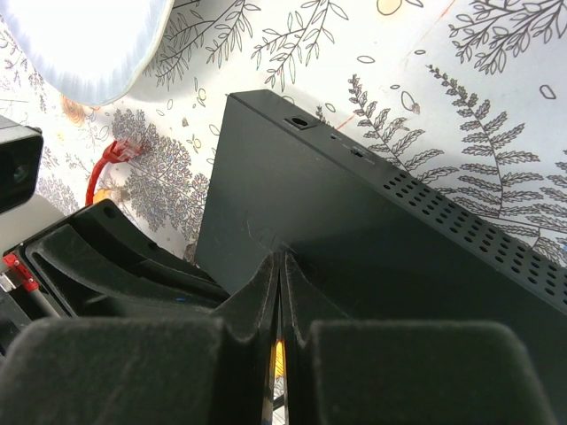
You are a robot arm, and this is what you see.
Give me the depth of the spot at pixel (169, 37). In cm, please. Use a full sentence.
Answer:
The distance from the camera to the spot at pixel (169, 37) is 18.5 cm.
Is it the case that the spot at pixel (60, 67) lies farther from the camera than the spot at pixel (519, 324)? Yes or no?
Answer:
Yes.
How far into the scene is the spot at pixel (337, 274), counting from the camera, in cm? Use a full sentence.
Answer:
Measured from the camera, the spot at pixel (337, 274) is 13.5 cm away.
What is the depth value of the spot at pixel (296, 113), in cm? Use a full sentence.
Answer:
From where the picture was taken, the spot at pixel (296, 113) is about 14.3 cm away.
